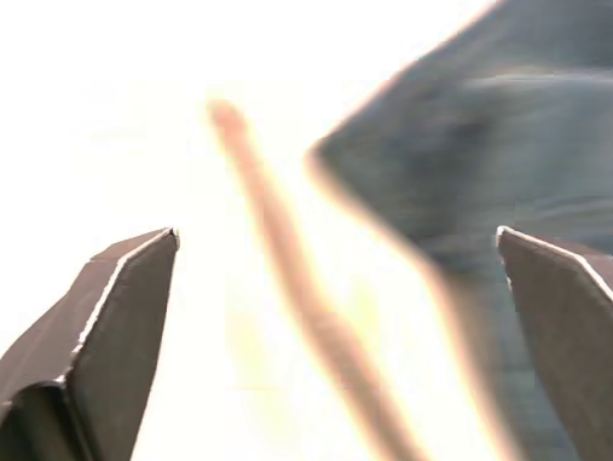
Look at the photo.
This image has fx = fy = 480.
distance camera the surface at (x=195, y=217) -> Approximately 0.169 meters
I'd like the distance from the camera to the surface at (x=301, y=128). -> Approximately 0.207 meters
Find which of the surface at (x=64, y=442) and the surface at (x=549, y=278) lies farther from the camera. -> The surface at (x=549, y=278)
Need depth of the surface at (x=138, y=403) from the camera. -> Approximately 0.081 meters
What's the distance to the surface at (x=542, y=255) from the camera position? -> Approximately 0.089 meters
How far is the surface at (x=138, y=403) located from the surface at (x=195, y=217)? -> Approximately 0.095 meters
Can you tell how far the surface at (x=567, y=350) is from the camera? -> Approximately 0.081 meters
